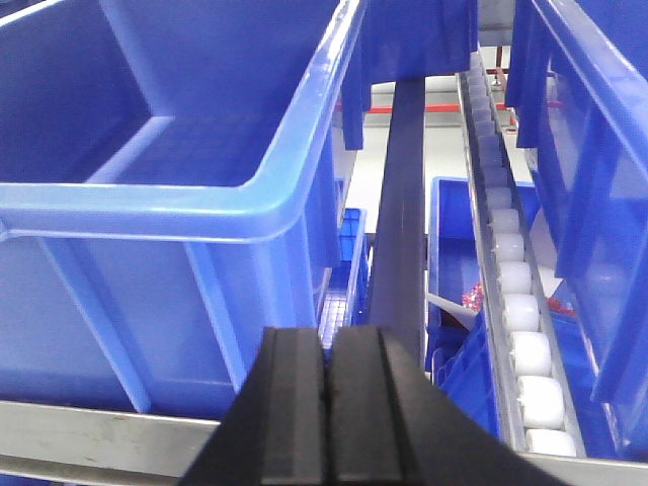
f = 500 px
the spot at pixel (557, 166) rearward offset from the blue crate @ (173, 201): 0.19 meters.
the spot at pixel (4, 427) camera depth: 0.32 meters.
depth to the spot at pixel (371, 330): 0.11 meters.
the spot at pixel (409, 165) depth: 0.50 meters.
the spot at pixel (290, 234) z-depth: 0.23 meters.
